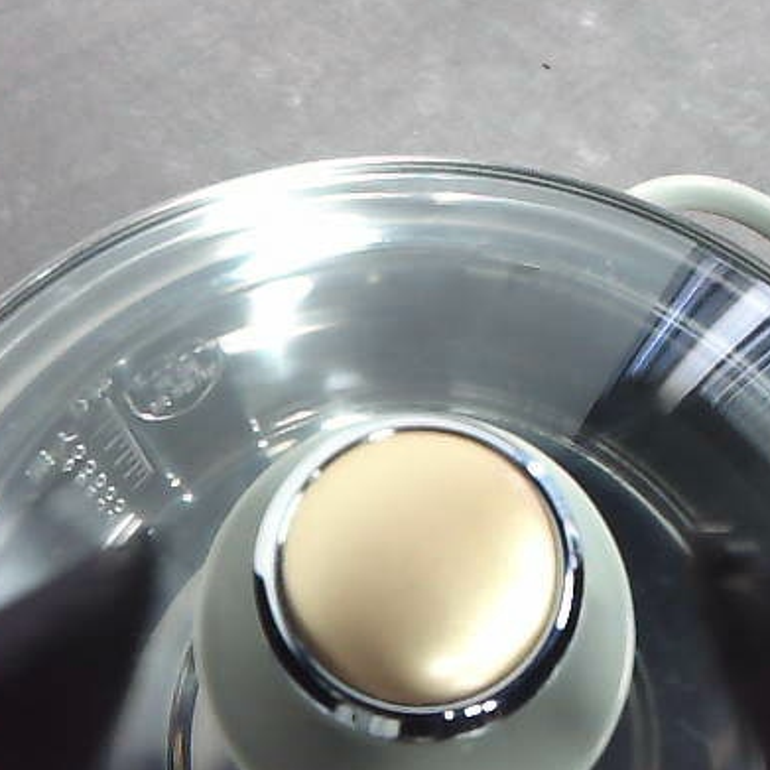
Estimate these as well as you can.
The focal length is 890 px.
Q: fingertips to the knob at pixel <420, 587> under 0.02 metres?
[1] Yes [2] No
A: [1]
